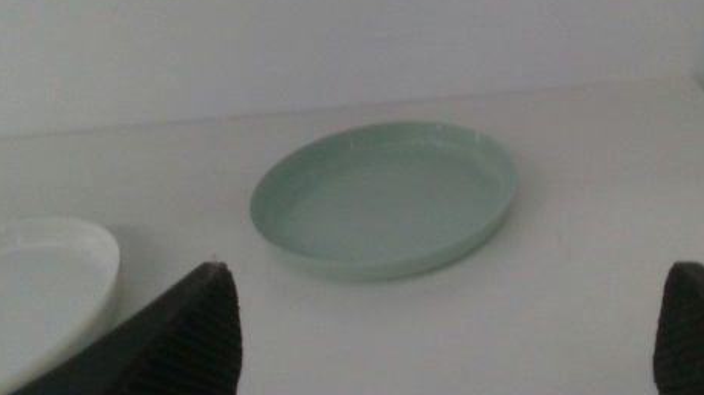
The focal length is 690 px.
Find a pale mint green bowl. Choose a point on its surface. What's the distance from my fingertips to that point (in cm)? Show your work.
Where the fingertips would meet: pixel (444, 322), depth ≈ 11.9 cm
Pale mint green bowl: pixel (383, 201), depth ≈ 48.5 cm
Ahead = object depth - fingertip depth = 48.5 - 11.9 = 36.6 cm
Right of the fingertips ≈ -2.0 cm
Down from the fingertips ≈ 1.4 cm
Distance = √(ahead² + right² + down²) = √(36.6² + (-2.0)² + 1.4²) = 36.7 cm
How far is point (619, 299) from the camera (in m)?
0.375
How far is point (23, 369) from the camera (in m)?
0.354
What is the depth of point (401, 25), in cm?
61.0
